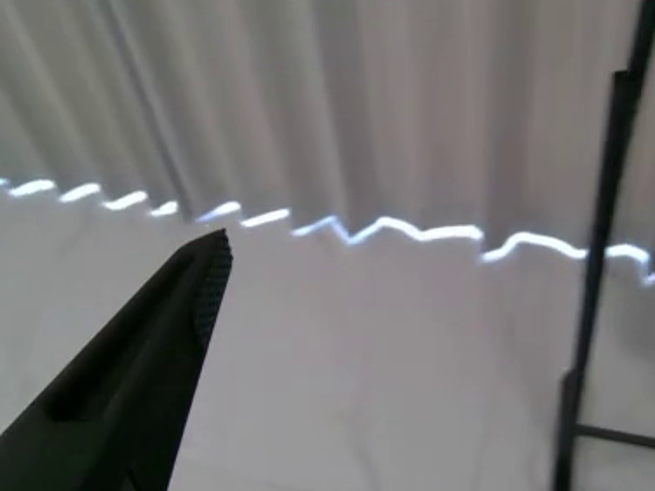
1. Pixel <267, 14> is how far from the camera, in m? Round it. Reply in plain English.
About 1.4 metres.
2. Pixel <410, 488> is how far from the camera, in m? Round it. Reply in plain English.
About 1.0 metres.
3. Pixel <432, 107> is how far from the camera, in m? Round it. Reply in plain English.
About 1.4 metres.
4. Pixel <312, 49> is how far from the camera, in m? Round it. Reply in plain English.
About 1.4 metres.
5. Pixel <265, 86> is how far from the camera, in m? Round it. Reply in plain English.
About 1.5 metres.
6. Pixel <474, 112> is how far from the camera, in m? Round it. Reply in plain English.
About 1.3 metres.
